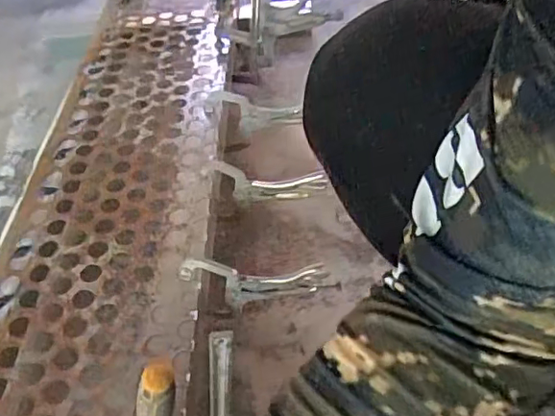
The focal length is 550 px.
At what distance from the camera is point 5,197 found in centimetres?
81.0

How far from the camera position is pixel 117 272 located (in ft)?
1.928

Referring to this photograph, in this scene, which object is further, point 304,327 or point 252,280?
point 304,327

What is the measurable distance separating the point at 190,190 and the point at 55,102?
0.430 metres

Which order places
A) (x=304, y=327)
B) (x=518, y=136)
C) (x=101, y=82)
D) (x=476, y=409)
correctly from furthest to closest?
(x=101, y=82) → (x=304, y=327) → (x=476, y=409) → (x=518, y=136)

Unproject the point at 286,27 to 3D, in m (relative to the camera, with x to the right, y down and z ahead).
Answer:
(0.011, -0.283, 0.867)

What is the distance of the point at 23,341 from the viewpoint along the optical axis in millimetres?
529

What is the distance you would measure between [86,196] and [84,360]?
22.8 centimetres

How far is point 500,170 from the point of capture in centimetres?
25.6

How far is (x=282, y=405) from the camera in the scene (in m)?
0.299

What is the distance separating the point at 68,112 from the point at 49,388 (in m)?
0.433

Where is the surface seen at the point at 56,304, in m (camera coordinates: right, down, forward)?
(-0.234, 0.101, 0.561)

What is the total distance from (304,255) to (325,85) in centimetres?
37.5

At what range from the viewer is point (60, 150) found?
2.389ft

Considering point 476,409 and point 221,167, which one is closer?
point 476,409

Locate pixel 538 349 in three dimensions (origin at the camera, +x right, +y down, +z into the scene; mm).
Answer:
(124, 68, 283)

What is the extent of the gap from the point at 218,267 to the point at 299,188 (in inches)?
6.20

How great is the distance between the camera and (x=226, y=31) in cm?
85.4

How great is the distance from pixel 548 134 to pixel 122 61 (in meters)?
0.756

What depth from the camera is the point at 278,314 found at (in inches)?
26.34

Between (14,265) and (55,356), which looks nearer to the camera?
(55,356)

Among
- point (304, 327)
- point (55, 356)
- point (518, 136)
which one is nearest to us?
point (518, 136)

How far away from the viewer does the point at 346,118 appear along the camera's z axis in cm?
40.2
